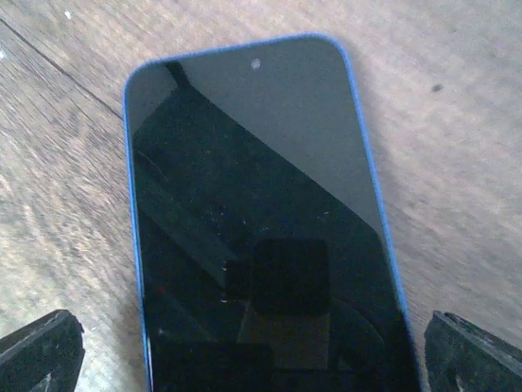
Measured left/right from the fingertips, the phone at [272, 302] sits 0.005 m to the right.
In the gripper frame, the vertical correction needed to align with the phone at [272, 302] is 0.004 m up.
